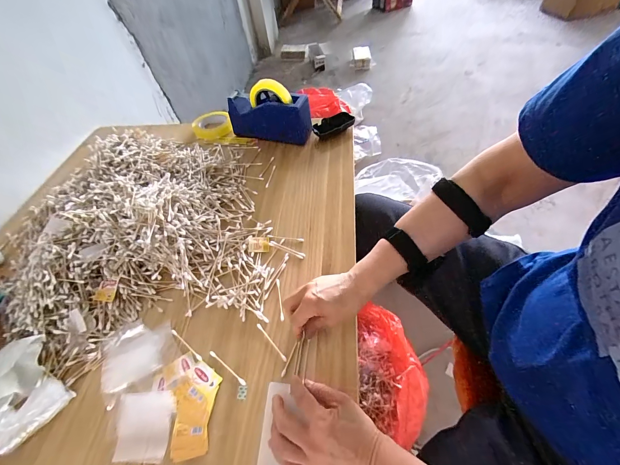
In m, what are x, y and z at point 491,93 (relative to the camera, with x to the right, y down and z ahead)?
(1.107, -0.846, 1.634)

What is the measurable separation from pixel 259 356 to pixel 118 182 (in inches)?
18.71

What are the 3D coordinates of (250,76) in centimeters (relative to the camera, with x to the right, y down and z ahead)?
(-41.1, -107.0, 182.8)

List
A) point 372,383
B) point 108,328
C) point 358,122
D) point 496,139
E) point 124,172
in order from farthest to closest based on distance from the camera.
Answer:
point 358,122 > point 496,139 > point 372,383 > point 124,172 > point 108,328

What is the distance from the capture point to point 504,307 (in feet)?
1.25

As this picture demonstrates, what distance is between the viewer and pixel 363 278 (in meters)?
0.37

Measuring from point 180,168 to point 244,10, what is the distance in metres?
2.13

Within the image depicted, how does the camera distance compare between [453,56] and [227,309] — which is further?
[453,56]

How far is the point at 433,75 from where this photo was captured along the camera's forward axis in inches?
70.48

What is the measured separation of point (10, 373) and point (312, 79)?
2223 mm

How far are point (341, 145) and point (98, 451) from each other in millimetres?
764

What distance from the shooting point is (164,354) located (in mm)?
407

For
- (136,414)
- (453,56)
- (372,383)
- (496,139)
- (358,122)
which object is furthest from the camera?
(453,56)

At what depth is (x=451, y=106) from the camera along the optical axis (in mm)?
1613

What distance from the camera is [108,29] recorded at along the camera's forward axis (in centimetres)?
98.5

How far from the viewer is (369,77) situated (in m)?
1.78

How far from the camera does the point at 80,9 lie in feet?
2.98

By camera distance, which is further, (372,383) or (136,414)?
(372,383)

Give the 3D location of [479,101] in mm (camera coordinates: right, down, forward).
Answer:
(1014, -788, 1608)

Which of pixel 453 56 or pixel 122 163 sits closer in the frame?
pixel 122 163

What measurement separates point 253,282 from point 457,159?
135.4cm

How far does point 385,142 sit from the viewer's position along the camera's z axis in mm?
1522

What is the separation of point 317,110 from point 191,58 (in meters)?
0.73
